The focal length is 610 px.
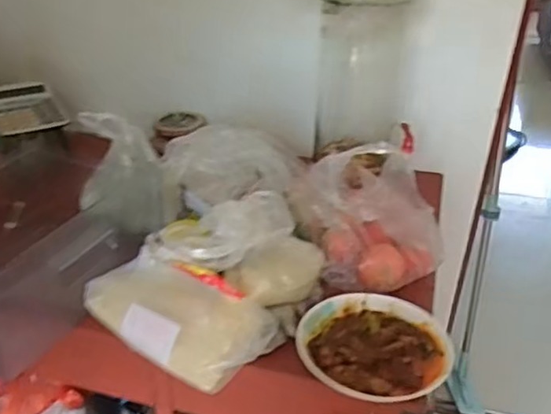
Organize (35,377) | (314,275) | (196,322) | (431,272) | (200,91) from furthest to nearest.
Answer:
(200,91) > (35,377) > (431,272) > (314,275) > (196,322)

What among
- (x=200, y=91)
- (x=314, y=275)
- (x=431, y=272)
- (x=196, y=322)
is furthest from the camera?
(x=200, y=91)

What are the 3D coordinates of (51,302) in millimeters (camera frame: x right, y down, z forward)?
(-319, 136, 834)

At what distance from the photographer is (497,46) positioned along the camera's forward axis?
126.8 cm

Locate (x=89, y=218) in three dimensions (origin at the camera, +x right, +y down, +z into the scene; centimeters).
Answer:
(-28.9, 1.8, 92.1)

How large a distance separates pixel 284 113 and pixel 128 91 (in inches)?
18.60

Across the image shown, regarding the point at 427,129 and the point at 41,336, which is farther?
the point at 427,129

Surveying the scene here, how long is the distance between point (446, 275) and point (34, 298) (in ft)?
3.281

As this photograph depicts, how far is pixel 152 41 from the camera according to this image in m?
1.747

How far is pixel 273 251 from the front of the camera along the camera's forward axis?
910 mm

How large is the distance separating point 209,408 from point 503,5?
0.936m

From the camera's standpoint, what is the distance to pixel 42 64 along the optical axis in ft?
5.914

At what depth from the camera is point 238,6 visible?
1.577 metres

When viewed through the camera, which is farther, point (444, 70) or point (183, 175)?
point (444, 70)

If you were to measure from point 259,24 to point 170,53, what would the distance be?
266 mm

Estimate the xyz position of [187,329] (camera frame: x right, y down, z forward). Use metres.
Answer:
(-0.121, 0.168, 0.819)

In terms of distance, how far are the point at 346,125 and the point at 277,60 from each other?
0.377 meters

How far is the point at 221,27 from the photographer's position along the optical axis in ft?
5.245

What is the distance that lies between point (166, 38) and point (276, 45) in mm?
319

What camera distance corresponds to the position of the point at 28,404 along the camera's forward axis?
1.209 m

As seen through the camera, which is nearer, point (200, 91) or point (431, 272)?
point (431, 272)

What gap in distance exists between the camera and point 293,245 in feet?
2.966

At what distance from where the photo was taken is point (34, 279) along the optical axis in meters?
0.793
